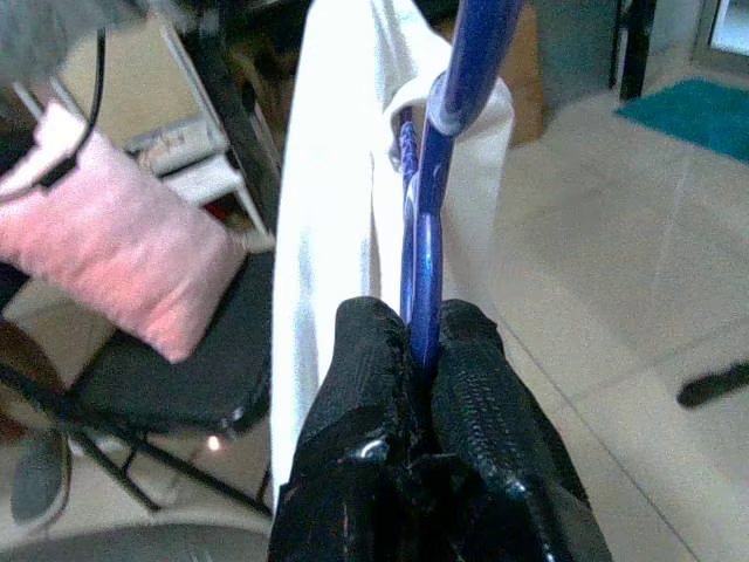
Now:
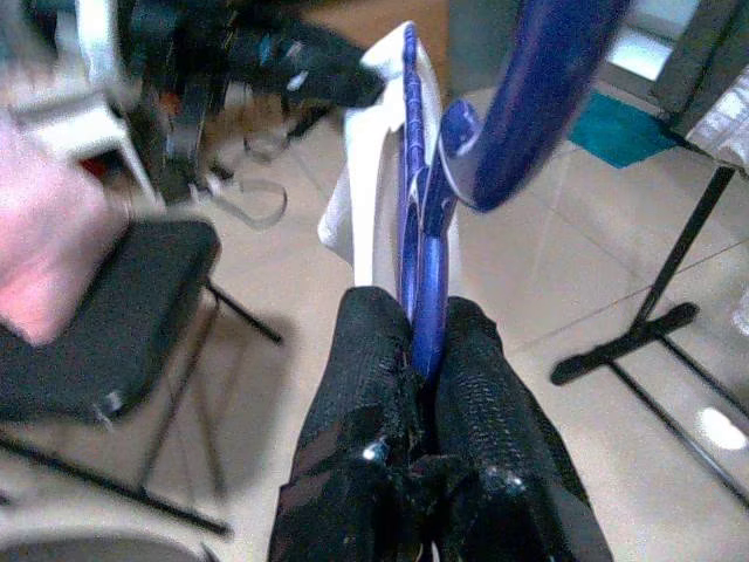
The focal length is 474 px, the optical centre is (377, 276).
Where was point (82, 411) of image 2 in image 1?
[211, 422]
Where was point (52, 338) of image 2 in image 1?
[187, 355]
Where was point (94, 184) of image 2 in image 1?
[217, 222]
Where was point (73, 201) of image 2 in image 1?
[200, 238]
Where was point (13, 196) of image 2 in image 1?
[156, 235]
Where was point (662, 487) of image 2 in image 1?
out of view
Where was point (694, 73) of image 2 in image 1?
out of view
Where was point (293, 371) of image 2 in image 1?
hidden
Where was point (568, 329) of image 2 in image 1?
[698, 346]
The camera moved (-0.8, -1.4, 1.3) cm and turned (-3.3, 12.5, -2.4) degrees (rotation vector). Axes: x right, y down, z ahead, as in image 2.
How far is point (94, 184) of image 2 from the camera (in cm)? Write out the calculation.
Same point in image 1: (217, 222)
Lens distortion: small
With the camera's turn undone = (217, 222) rotated by (3.3, -12.5, 2.4) degrees = (92, 177)
Parallax in y = 177 - 184 = -7 px, too small to triangulate
Depth by eye ≈ 76.6 cm
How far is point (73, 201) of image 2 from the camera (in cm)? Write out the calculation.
Same point in image 1: (200, 238)
Lens distortion: small
With the camera's turn undone = (200, 238) rotated by (3.3, -12.5, 2.4) degrees = (70, 193)
Parallax in y = 193 - 201 = -8 px, too small to triangulate
Depth by eye ≈ 69.5 cm
